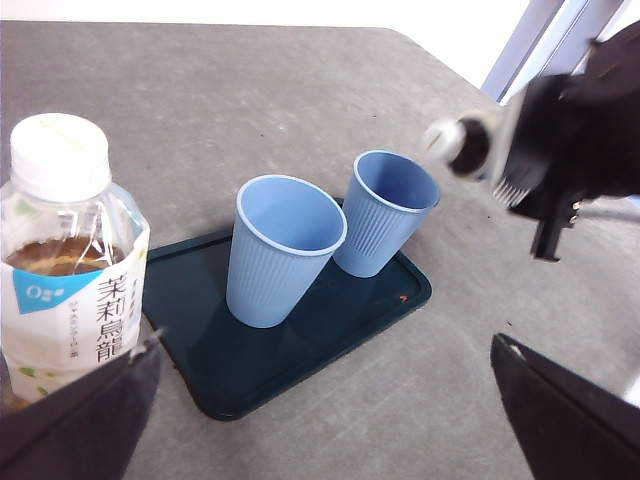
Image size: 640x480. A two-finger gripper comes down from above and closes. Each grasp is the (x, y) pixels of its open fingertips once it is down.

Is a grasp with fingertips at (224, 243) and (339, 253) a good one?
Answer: Yes

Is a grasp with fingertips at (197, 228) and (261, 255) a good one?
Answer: No

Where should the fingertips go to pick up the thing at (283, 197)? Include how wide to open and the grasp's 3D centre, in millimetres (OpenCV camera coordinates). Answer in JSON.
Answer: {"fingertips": [[222, 229], [338, 260]], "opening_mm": 90, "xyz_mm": [-35, 3, 341]}

